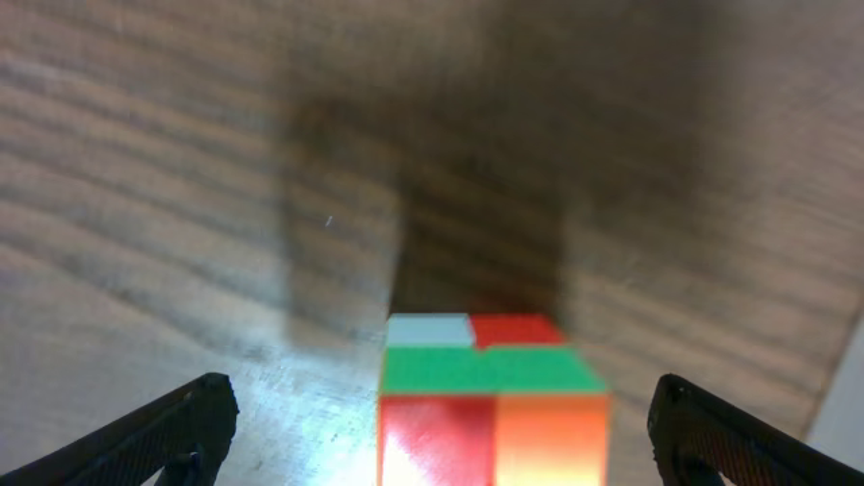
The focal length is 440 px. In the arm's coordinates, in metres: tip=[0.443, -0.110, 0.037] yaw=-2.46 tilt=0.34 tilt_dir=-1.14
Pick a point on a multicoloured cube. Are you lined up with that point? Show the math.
Multicoloured cube: pixel (493, 400)
Spot straight below the gripper: (431, 398)
Gap right in the picture ≈ 0.013 m
Gap up in the picture ≈ 0.003 m
Picture right, in the arm's axes = (cos(yaw), sin(yaw)) = (cos(-2.46), sin(-2.46)) = (-0.777, -0.630)
Picture up, in the arm's axes = (-sin(yaw), cos(yaw)) = (0.630, -0.777)
Move = gap right × picture right + gap up × picture up = 0.013 × (-0.777, -0.630) + 0.003 × (0.630, -0.777) = (-0.008, -0.011) m
Target = tip + move = (0.443, -0.110) + (-0.008, -0.011) = (0.435, -0.121) m
Length of the move = √((-0.008)² + (-0.011)²) = 0.014 m
Lined up (within 0.02 m)? 0.014 < 0.02, so yes
